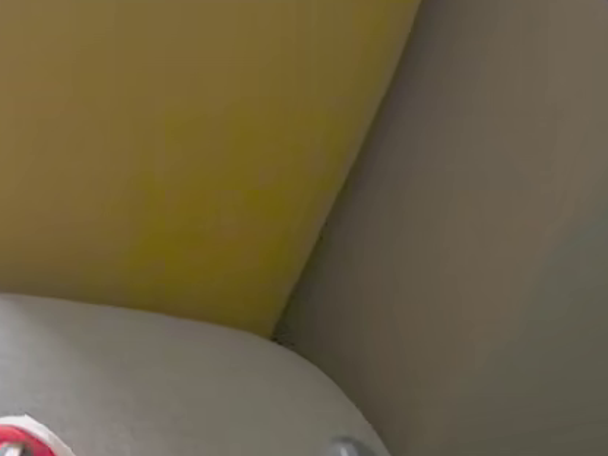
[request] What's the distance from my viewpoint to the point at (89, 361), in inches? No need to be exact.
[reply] 15 in
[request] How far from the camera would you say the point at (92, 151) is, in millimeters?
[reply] 430 mm
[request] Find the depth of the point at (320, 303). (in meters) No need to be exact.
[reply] 0.57 m
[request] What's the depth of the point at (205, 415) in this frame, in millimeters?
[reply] 379 mm
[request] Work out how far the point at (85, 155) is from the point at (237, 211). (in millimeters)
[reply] 100 mm
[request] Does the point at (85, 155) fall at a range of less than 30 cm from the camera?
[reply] no
